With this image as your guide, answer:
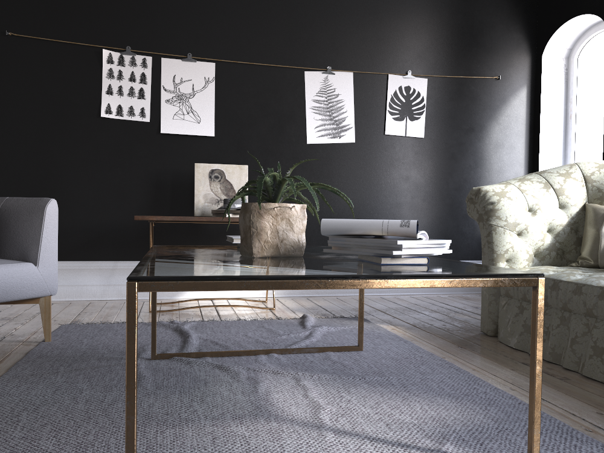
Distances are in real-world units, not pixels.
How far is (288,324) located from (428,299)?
1807mm

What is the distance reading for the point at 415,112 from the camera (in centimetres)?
515

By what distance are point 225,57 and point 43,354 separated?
3.03 metres

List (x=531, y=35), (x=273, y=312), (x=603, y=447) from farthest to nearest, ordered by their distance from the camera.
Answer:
(x=531, y=35), (x=273, y=312), (x=603, y=447)

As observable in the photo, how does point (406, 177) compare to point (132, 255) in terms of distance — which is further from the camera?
point (406, 177)

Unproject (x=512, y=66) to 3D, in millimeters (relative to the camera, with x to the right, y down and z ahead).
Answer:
(2117, -1606, 5405)

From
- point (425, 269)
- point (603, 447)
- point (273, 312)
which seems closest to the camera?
point (425, 269)

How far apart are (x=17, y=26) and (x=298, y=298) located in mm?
3224

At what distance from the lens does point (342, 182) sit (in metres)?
5.01

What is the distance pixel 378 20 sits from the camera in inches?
200

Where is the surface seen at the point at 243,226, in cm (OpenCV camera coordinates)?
(-21, 0, 192)

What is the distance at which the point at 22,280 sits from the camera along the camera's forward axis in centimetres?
279

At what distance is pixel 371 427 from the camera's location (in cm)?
179

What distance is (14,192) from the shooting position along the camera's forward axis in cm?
437

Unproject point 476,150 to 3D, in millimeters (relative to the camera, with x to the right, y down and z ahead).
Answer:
(1738, -759, 5329)

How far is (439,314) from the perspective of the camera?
4.05 m

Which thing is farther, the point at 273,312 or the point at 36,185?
the point at 36,185

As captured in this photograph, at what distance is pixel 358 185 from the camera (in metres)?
5.05

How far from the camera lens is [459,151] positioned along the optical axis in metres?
5.29

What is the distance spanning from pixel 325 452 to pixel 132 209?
346 centimetres

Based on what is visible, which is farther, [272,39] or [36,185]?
[272,39]

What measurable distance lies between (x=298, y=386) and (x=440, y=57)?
13.2 ft

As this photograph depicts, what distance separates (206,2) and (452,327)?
3.39 meters
